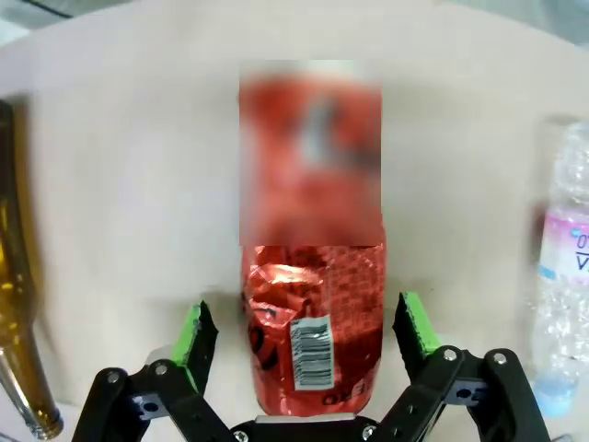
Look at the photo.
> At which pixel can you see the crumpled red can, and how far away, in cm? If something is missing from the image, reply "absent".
(313, 342), 10.4 cm
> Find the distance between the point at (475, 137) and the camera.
14.1 cm
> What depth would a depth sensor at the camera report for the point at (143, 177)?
14.0 cm
